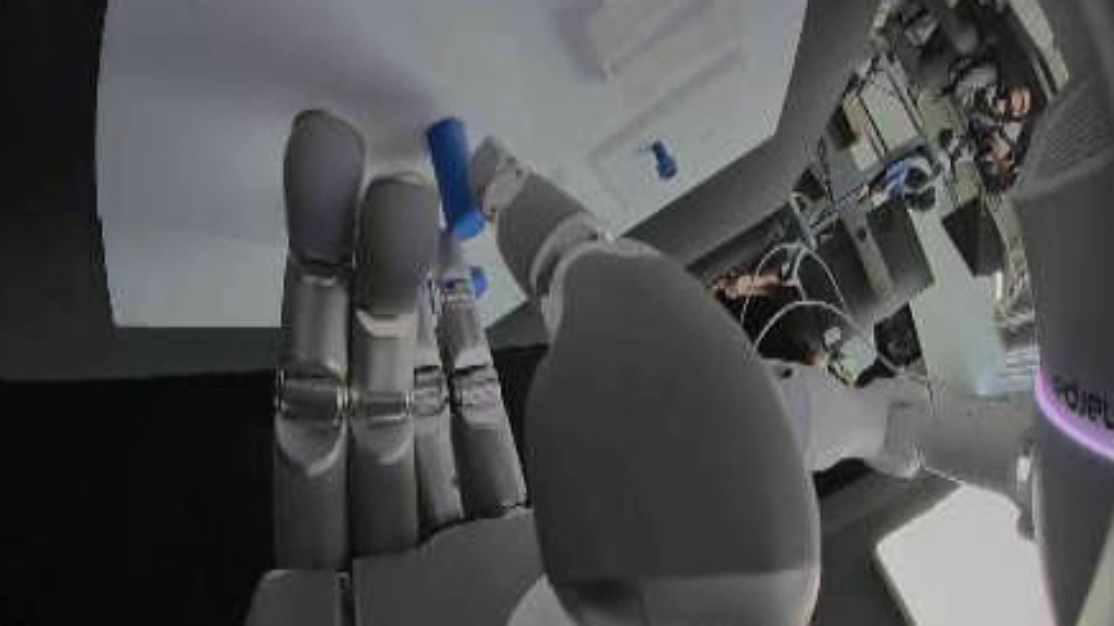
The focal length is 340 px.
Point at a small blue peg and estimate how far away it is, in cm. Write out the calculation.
Pixel: (453, 175)
Endpoints: (443, 122), (468, 236)
Size in pixels = √((468 − 443)² + (236 − 122)²) = 117 px
Real size ≈ 4.2 cm
Distance = focal length × real size ÷ size in pixels = 340 × 4.2 ÷ 117 = 12.2 cm
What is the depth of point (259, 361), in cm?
27.6
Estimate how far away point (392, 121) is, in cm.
12.6
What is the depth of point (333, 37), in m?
0.086
